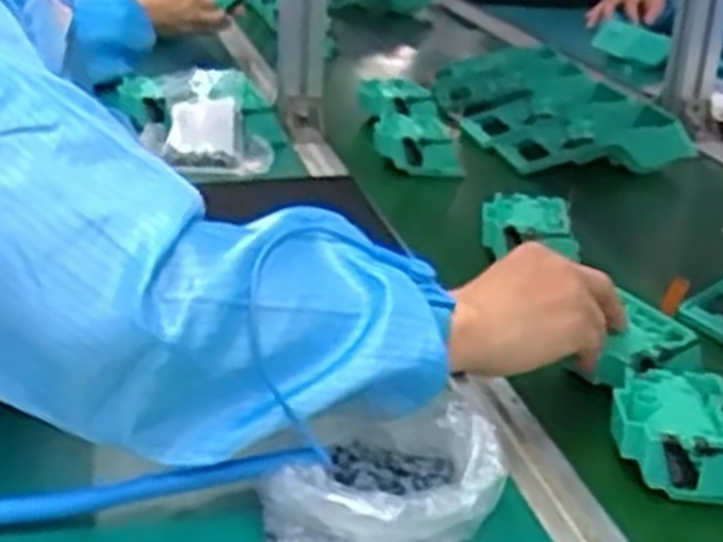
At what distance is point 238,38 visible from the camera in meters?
1.49

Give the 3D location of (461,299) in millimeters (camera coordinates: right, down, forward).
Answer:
(52, 15, 585)

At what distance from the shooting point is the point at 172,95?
1072 mm

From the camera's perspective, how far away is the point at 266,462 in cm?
52.6

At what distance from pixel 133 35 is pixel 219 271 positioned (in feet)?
2.77

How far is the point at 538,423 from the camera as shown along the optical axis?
638 mm

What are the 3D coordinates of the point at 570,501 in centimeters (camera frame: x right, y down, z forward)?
(10.8, 12.0, 57.7)

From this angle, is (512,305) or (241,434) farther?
(512,305)

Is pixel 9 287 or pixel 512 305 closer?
pixel 9 287

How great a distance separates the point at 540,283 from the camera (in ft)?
2.01

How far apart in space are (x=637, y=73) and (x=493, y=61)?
27.8 cm

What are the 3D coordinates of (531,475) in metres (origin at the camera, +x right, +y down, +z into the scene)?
(0.090, 0.109, 0.591)

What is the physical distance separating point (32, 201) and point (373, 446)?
21.6 centimetres

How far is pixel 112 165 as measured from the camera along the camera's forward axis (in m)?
0.49

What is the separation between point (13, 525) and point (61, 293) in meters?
0.12

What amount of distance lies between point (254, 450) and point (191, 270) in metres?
0.10

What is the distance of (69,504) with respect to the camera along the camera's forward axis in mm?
518

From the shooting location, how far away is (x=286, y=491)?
1.682 ft

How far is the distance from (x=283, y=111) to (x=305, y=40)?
74mm

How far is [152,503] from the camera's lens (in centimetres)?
52.3
